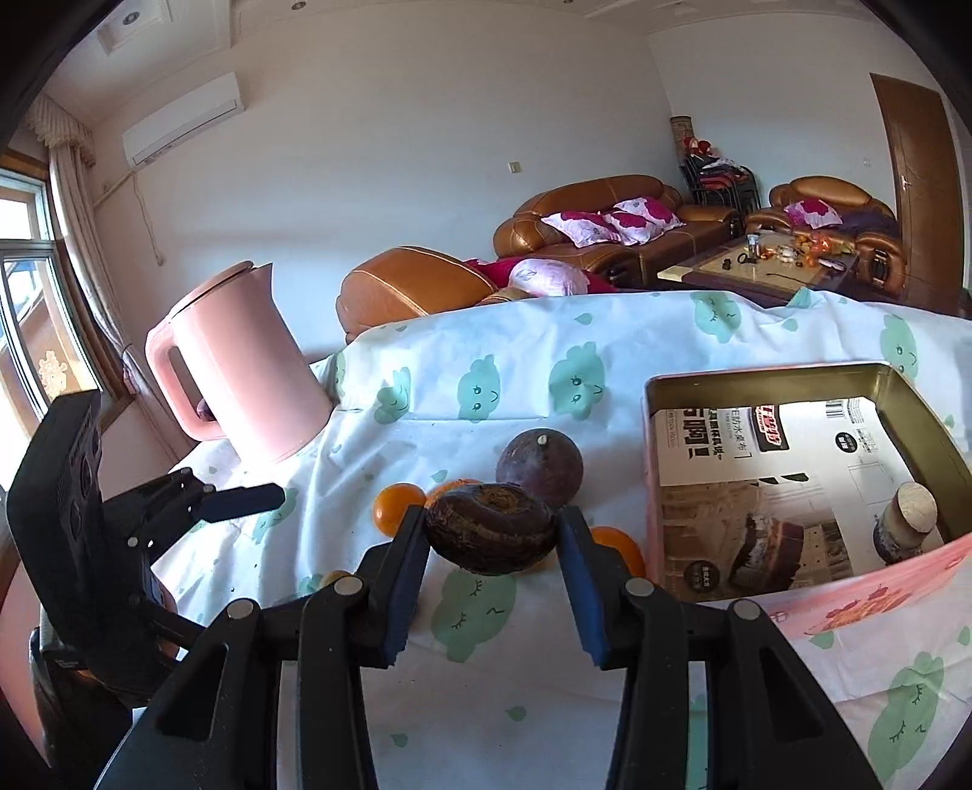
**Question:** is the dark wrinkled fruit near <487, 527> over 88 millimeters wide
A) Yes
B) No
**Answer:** B)

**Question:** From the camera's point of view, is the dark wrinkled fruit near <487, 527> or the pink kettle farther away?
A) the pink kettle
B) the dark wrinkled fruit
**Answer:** A)

